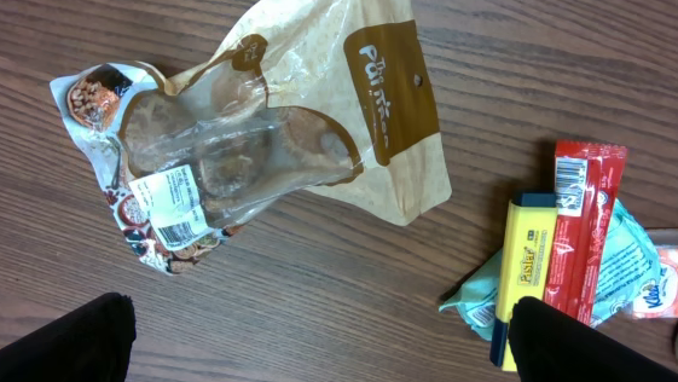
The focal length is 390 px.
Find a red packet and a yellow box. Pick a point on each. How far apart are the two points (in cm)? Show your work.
Red packet: pixel (580, 233), depth ≈ 22.0 cm
Yellow box: pixel (531, 272), depth ≈ 22.5 cm
Difference across the image ≈ 3.4 cm
Depth difference = 22.5 - 22.0 = 0.5 cm
Distance = sqrt(difference across the image^2 + depth difference^2) = sqrt(3.4^2 + 0.5^2) = 3.4 cm
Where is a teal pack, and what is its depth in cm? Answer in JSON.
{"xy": [624, 272], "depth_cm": 22.6}
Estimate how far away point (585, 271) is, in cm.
22.3
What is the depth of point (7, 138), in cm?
24.9
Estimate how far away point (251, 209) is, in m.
0.23
